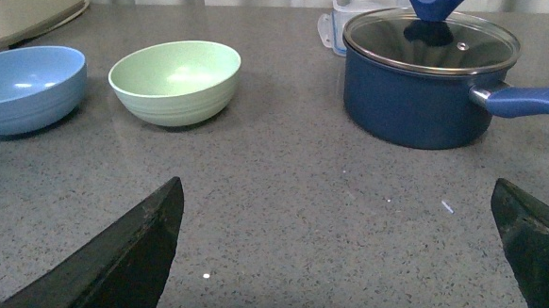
To line up sideways with the blue bowl at pixel (40, 91), should the gripper move to the left or to the right?
left
For the long handle at pixel (505, 103) to end up at the blue bowl at pixel (40, 91), does it shift right or left?
left
If the gripper were moved 290 mm forward, would its fingertips pass beyond the long handle at pixel (505, 103)? True or false?
true
Suppose the gripper extends 300 mm forward. Do the fingertips end up beyond the point level with the blue bowl at pixel (40, 91)? True or false?
true
